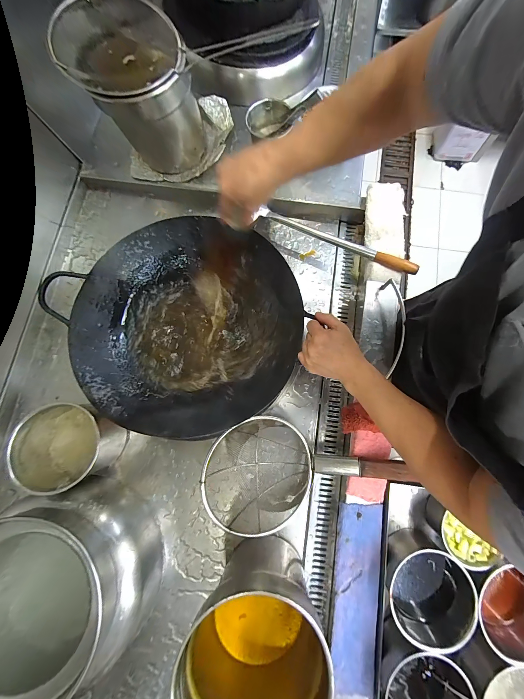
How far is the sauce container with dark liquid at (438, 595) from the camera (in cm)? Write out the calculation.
Opposite edges: (433, 549), (433, 653)
Physical size: about 20.8 cm
Size in the image = 653 - 549 = 104 px
Focal length: about 260 px
Depth = focal length * physical size / size in the image = 260 * 20.8 / 104 = 52.0 cm
